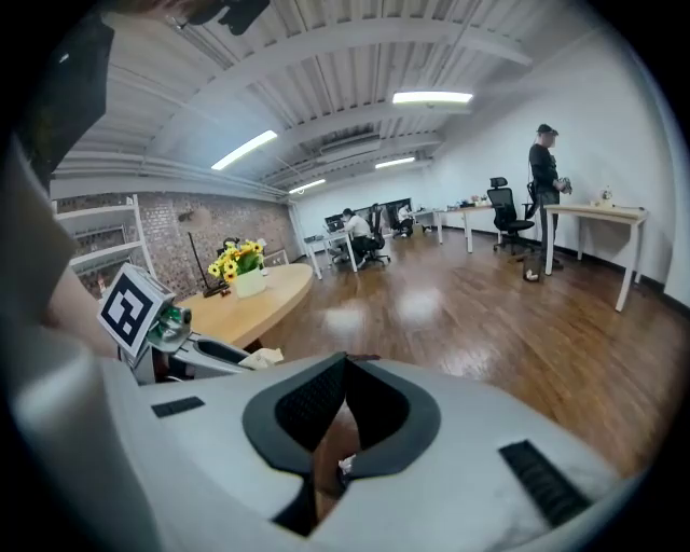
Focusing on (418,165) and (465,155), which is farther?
(418,165)

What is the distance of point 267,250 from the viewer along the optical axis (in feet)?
13.966

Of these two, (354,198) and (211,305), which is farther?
(354,198)

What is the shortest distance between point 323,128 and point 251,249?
120.91 inches

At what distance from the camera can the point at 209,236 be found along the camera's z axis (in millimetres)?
2514

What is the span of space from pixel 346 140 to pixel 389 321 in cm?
372.0

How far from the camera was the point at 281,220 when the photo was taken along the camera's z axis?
5.375m

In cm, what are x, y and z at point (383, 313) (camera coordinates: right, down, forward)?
(35.1, 36.2, 145.3)

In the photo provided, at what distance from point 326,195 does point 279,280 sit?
5.225 meters

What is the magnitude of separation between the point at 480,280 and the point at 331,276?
2306 mm

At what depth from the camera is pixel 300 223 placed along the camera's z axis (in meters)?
5.527

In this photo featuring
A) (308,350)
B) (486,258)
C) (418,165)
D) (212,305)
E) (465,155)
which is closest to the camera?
(212,305)

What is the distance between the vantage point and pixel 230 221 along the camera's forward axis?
3069 millimetres

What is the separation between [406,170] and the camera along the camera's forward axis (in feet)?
15.146

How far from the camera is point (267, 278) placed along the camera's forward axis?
26.82 inches

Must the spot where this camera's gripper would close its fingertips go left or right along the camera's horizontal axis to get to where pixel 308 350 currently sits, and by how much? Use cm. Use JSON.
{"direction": "left", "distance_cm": 27.8}

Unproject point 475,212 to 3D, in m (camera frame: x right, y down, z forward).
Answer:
(3.149, -1.470, 3.165)

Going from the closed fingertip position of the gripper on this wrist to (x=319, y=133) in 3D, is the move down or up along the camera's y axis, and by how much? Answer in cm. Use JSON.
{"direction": "up", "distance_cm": 254.9}

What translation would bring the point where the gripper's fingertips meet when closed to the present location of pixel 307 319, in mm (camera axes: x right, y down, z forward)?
(-391, 436, 1571)

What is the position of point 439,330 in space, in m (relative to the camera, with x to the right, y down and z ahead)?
(0.673, 0.405, 1.036)

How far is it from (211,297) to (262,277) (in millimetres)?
397

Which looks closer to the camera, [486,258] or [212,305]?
[212,305]

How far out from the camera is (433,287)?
1.635 metres

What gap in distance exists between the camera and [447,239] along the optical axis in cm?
346.3

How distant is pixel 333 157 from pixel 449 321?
406.4 cm

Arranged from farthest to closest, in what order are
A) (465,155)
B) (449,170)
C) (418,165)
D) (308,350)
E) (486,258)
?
1. (418,165)
2. (449,170)
3. (465,155)
4. (486,258)
5. (308,350)

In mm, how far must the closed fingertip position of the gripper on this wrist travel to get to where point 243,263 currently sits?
486
